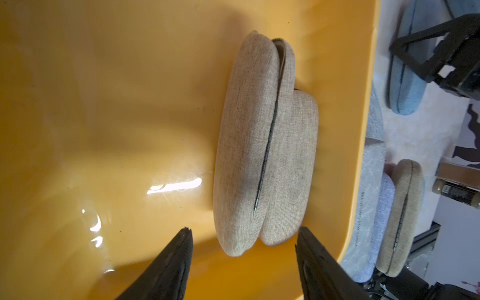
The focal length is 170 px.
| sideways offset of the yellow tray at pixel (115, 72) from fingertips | 8.8 centimeters left |
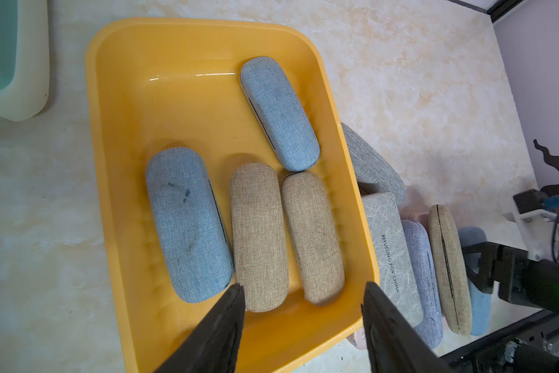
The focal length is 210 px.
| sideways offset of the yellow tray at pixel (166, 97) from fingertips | 17.1 centimeters left |
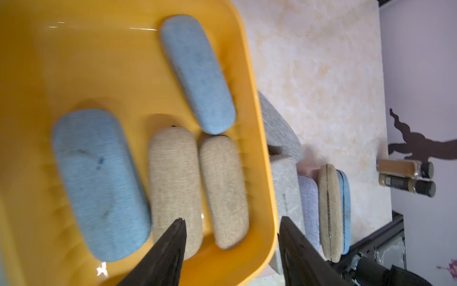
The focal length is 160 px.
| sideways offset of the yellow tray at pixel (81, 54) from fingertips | 17.5 centimeters left |
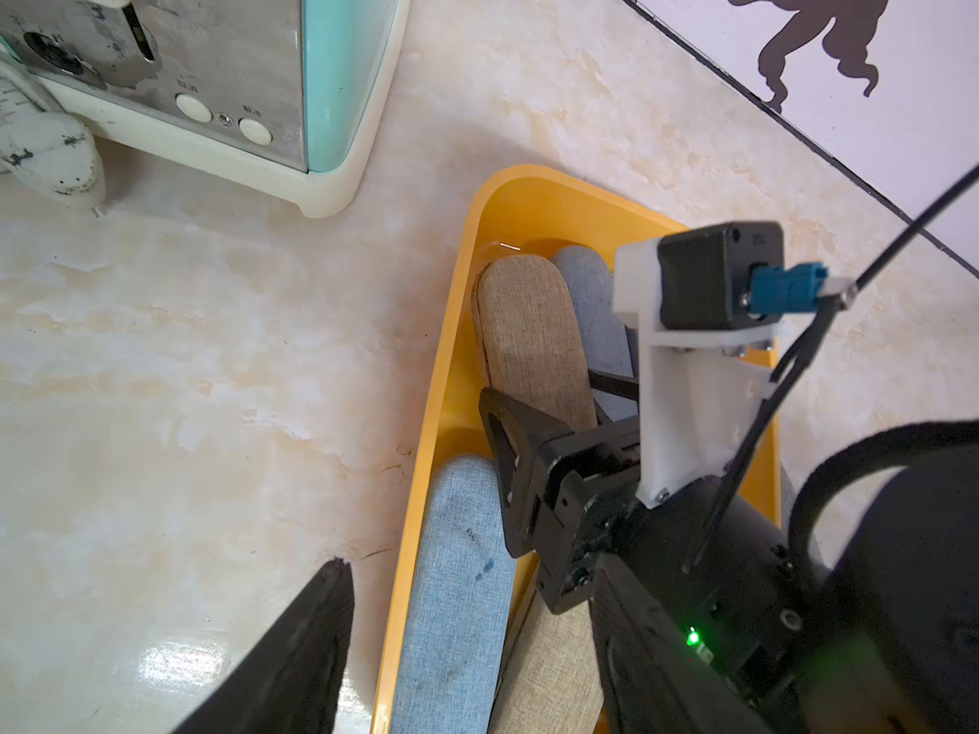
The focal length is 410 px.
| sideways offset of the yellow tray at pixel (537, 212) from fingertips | 4.8 centimeters right |
